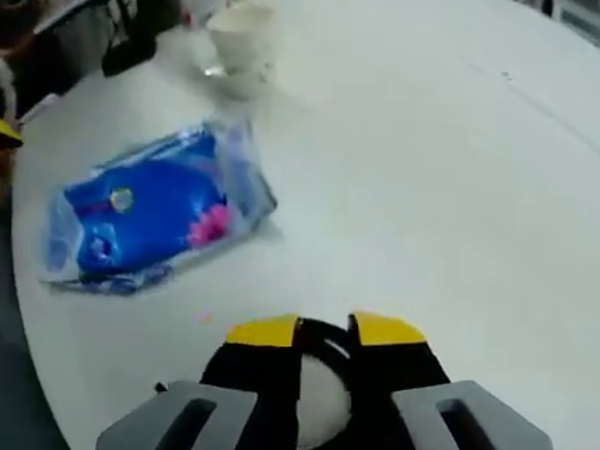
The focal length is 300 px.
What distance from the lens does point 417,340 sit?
0.09 meters

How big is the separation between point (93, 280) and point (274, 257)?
139 millimetres

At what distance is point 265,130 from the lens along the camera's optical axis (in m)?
0.25

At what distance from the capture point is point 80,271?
180 mm

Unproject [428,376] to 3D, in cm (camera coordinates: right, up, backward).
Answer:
(3.3, -4.2, -6.7)

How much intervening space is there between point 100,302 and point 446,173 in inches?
11.14

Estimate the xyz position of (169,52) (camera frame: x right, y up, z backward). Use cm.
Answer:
(-20.4, 25.4, -36.4)

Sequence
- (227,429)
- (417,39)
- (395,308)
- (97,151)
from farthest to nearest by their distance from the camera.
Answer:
1. (417,39)
2. (97,151)
3. (395,308)
4. (227,429)

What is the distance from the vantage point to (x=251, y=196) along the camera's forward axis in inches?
7.49

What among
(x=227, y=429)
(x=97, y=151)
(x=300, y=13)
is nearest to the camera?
(x=227, y=429)

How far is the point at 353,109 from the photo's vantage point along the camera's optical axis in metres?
0.26

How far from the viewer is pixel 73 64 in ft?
3.63

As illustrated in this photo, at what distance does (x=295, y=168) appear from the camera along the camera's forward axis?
8.87 inches

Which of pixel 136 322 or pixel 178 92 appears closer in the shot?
pixel 136 322

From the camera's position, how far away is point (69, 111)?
0.32 m

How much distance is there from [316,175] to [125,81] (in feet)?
1.09

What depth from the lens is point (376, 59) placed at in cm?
30.3

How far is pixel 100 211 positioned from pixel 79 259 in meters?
0.04

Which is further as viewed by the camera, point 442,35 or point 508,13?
point 508,13

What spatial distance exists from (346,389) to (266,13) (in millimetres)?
306

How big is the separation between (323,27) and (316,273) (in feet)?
1.19

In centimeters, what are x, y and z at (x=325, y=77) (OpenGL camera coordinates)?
(2.6, 15.6, -28.7)

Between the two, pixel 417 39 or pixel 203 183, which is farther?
pixel 417 39
